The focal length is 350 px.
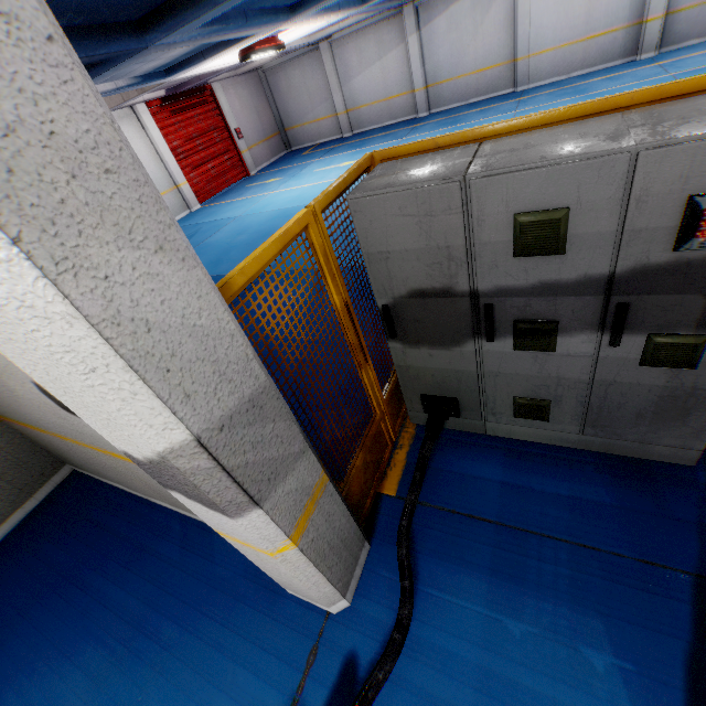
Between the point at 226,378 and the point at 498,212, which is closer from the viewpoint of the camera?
the point at 226,378

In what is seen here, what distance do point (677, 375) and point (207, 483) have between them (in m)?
2.58

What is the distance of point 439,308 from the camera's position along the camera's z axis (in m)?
2.38

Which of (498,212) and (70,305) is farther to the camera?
(498,212)

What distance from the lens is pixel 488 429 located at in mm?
3078

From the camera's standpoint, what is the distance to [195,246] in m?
10.5

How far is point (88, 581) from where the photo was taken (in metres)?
3.16

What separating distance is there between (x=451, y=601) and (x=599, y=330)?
1.94m

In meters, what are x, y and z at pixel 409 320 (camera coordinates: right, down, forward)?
(0.41, -0.23, 2.55)

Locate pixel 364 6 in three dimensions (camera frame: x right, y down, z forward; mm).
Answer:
(320, -9590, 9758)

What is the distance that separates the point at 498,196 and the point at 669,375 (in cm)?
148

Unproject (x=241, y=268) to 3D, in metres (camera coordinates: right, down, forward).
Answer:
(-0.49, -0.37, 1.55)

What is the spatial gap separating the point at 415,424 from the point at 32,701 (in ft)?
11.7

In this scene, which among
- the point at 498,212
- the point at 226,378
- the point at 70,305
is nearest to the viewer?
the point at 70,305

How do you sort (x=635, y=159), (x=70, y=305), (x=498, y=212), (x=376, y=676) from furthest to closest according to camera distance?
1. (x=376, y=676)
2. (x=498, y=212)
3. (x=635, y=159)
4. (x=70, y=305)

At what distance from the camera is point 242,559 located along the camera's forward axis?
114 inches

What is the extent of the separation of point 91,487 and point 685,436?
5571mm

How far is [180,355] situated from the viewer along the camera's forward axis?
1.19 metres

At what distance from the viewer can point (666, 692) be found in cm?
177

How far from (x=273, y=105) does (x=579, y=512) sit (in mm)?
22150

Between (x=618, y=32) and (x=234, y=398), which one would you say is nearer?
(x=234, y=398)

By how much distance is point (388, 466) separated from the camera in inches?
125

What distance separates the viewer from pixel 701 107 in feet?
5.17
